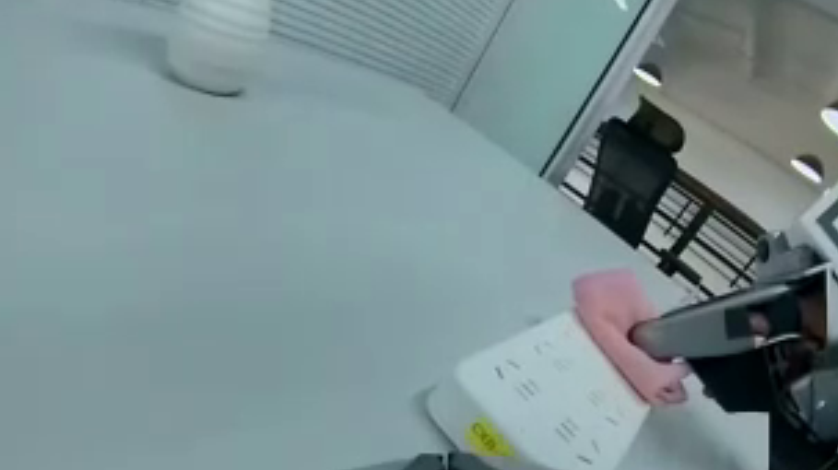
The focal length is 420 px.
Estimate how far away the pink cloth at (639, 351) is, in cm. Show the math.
True size: about 10.1 cm
Edges: (593, 275), (669, 401)
Size in the image = sqrt((669 - 593)^2 + (401 - 275)^2) = 147 px
Distance from the camera = focal length * true size / size in the image = 420 * 10.1 / 147 = 28.9 cm
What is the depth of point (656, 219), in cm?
212.5
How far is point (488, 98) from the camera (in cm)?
146.7
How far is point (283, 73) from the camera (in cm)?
57.8
